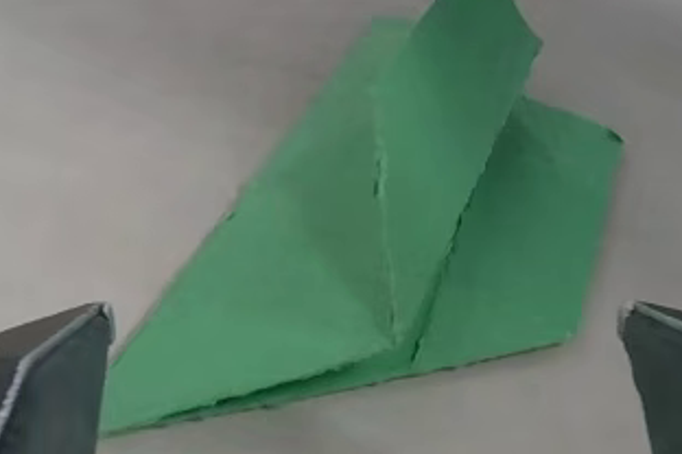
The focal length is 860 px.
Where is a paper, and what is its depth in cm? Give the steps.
Location: (416, 236)
Edge pixels: (266, 163), (512, 352)
Size in pixels = sqrt((512 - 266)^2 + (352 - 163)^2) = 310 px
Physical size ≈ 6.3 cm
Depth = focal length * physical size / size in pixels = 860 * 6.3 / 310 = 17.5 cm
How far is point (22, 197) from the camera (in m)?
0.159
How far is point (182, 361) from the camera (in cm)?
14.7
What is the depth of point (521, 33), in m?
0.208
